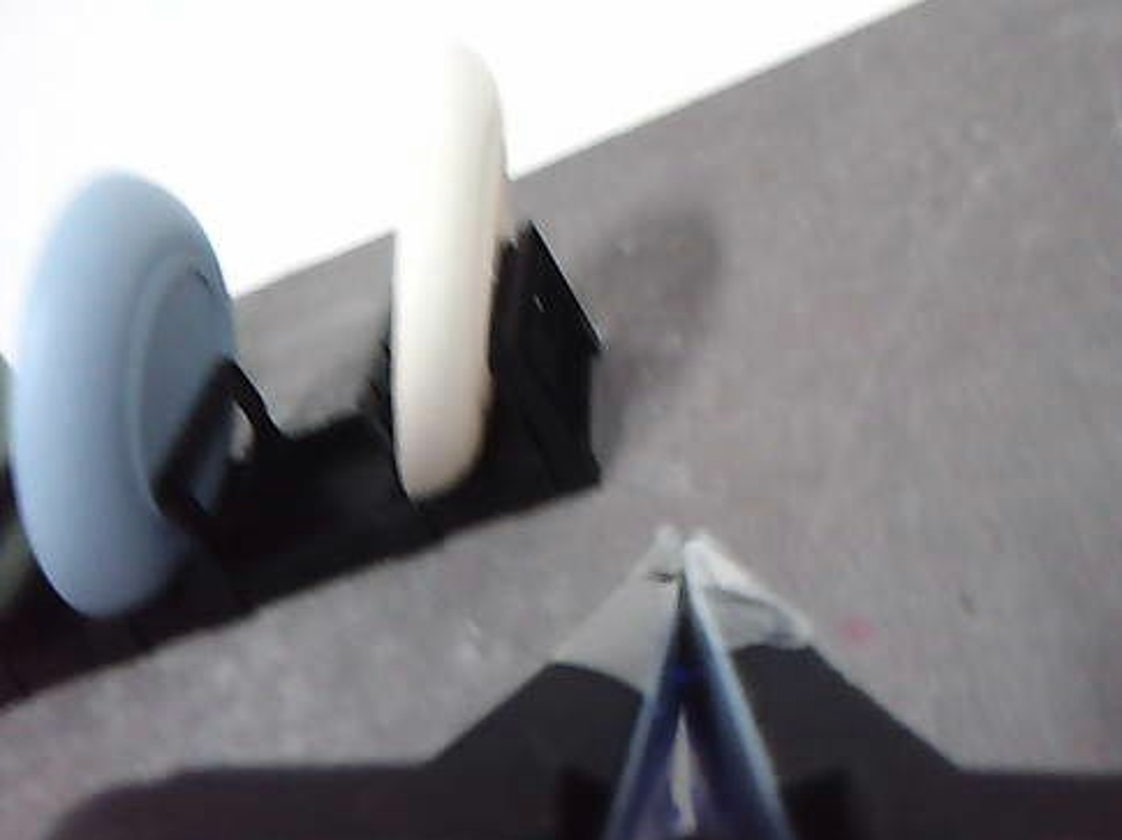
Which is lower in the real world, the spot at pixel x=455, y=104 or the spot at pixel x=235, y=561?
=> the spot at pixel x=235, y=561
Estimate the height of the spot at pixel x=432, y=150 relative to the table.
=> 16.0 cm
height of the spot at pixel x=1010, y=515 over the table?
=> 0.0 cm
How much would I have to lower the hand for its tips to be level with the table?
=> 17.9 cm
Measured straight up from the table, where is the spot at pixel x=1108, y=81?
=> 0.0 cm
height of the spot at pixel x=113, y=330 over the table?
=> 14.4 cm
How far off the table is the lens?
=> 27.0 cm
